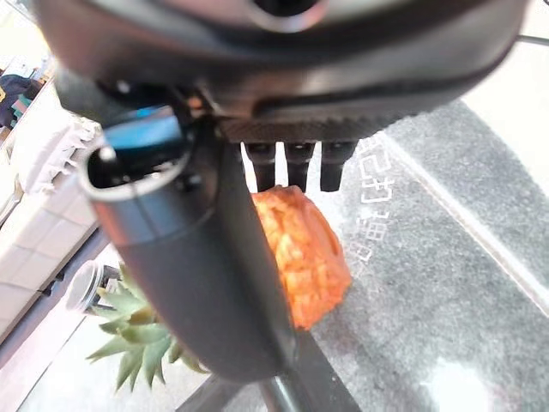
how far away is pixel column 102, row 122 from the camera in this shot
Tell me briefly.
The depth of pixel column 102, row 122 is 1.9 inches.
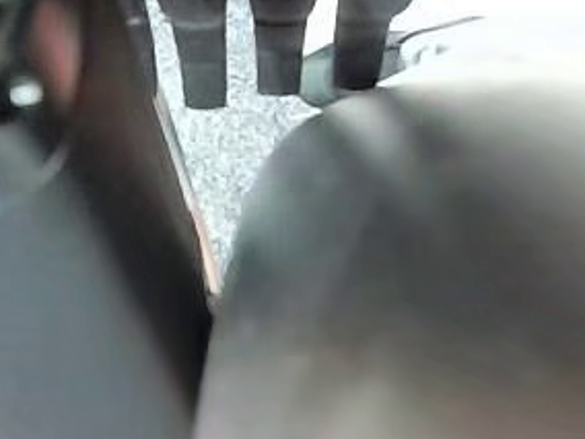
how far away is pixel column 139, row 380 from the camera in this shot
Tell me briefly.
The depth of pixel column 139, row 380 is 2.8 inches.
